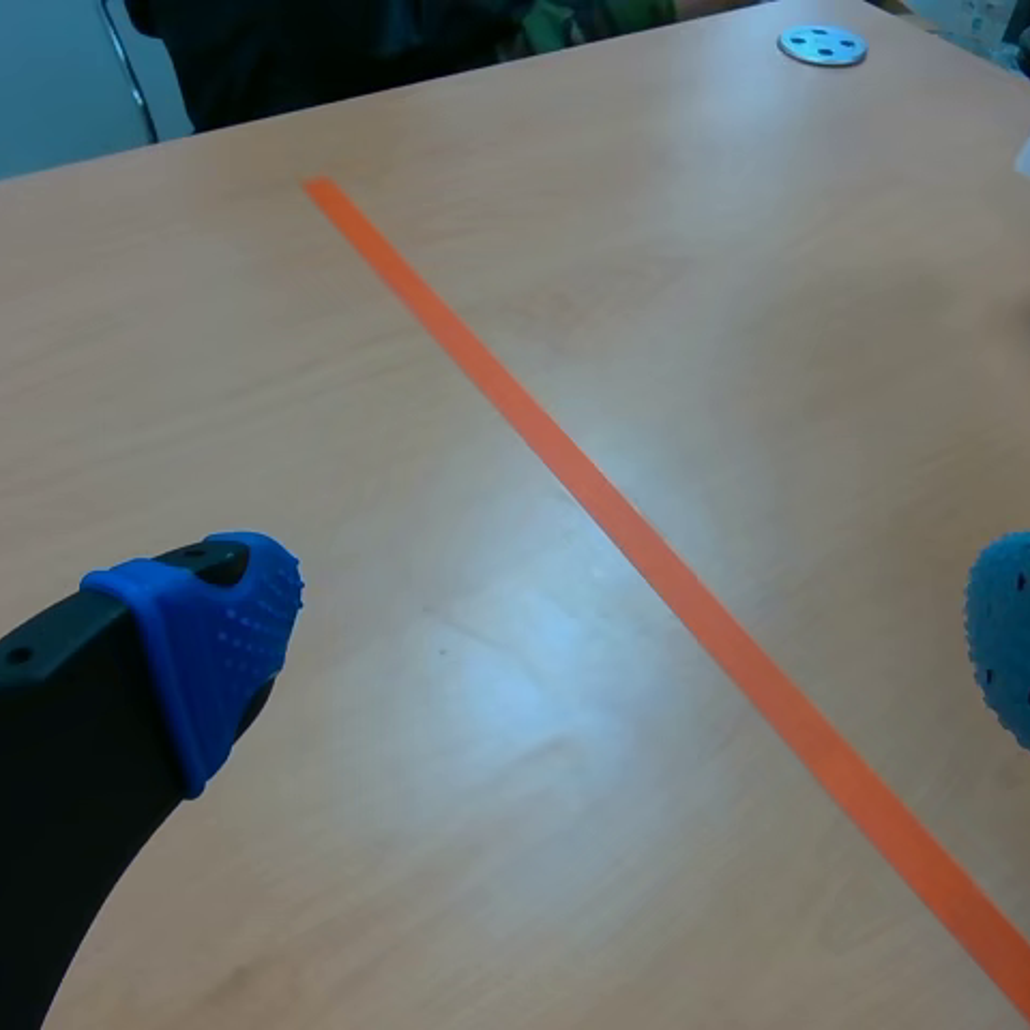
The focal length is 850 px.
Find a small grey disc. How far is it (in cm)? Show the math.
Position in the image: (814, 43)
Edges: (780, 46), (865, 46)
Size in pixels = 865 - 780 = 85 px
Real size ~ 7.1 cm
Depth = focal length * real size / size in pixels = 850 * 7.1 / 85 = 71.0 cm
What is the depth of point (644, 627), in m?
0.34
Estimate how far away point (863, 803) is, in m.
0.30
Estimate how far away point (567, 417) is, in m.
0.41
